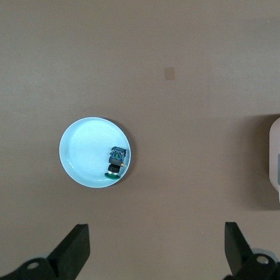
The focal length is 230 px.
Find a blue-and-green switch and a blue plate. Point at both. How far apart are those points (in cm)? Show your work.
Blue-and-green switch: pixel (116, 161), depth: about 57.4 cm
Blue plate: pixel (82, 152), depth: about 60.5 cm
Difference across the image: about 9.9 cm
Depth difference = 60.5 - 57.4 = 3.1 cm
Total distance = sqrt(difference across the image^2 + depth difference^2) = sqrt(9.9^2 + 3.1^2) = 10.4 cm
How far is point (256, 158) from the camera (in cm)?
59.4
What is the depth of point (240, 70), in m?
0.559
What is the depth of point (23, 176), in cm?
62.3
